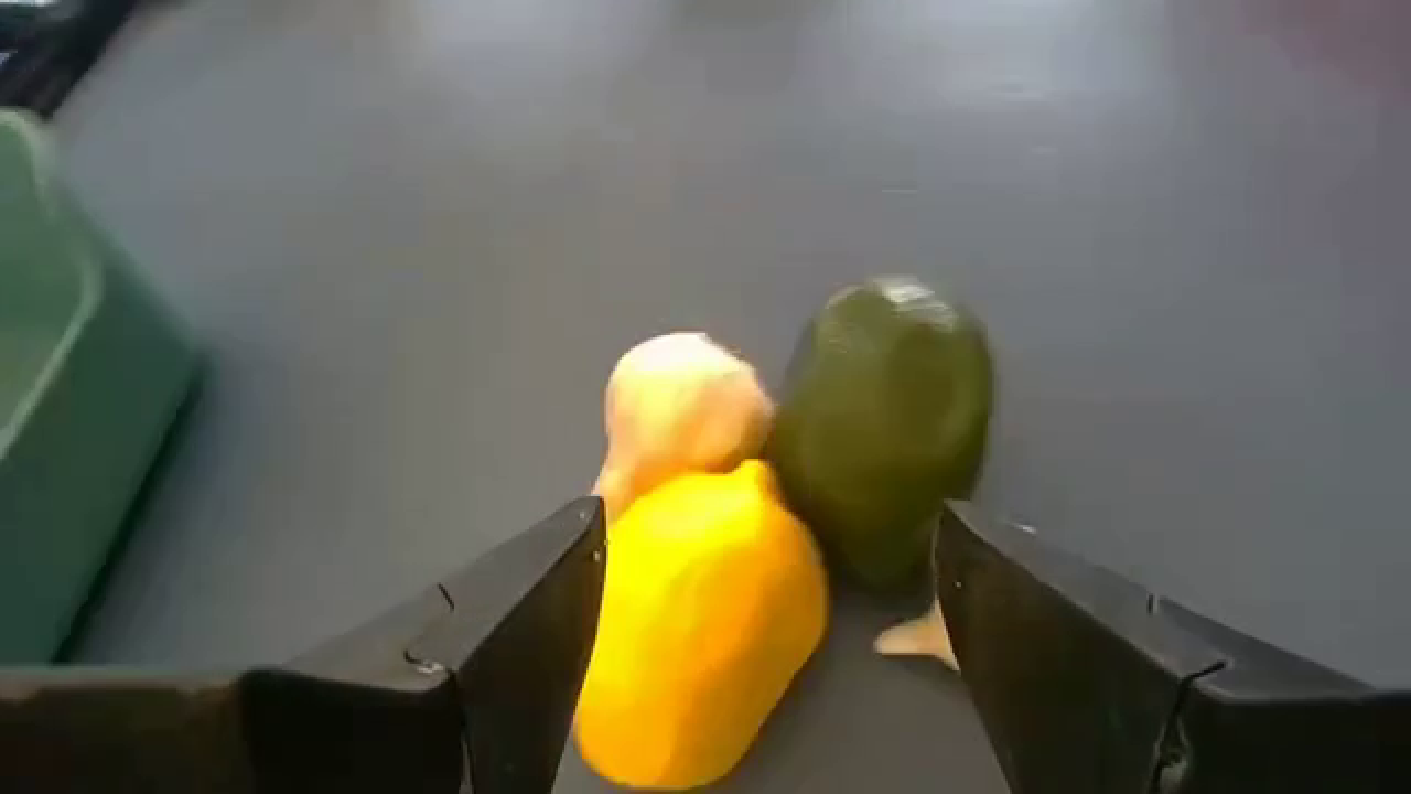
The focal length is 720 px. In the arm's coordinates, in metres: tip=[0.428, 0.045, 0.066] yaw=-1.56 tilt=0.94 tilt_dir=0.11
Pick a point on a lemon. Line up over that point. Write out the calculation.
Lemon: at (688, 618)
Spot straight below the gripper: (790, 608)
Error right in the picture ≈ -0.018 m
Error up in the picture ≈ -0.004 m
Picture right, in the arm's axes = (cos(yaw), sin(yaw)) = (cos(-1.56), sin(-1.56)) = (0.011, -1.000)
Picture up, in the arm's axes = (-sin(yaw), cos(yaw)) = (1.000, 0.011)
Move = error right × picture right + error up × picture up = -0.018 × (0.011, -1.000) + (-0.004) × (1.000, 0.011) = (-0.004, 0.018) m
Target = tip + move = (0.428, 0.045) + (-0.004, 0.018) = (0.424, 0.063) m
Length of the move = √((-0.004)² + 0.018²) = 0.018 m
Already lined up (within 0.02 m)? 0.018 < 0.02, so yes
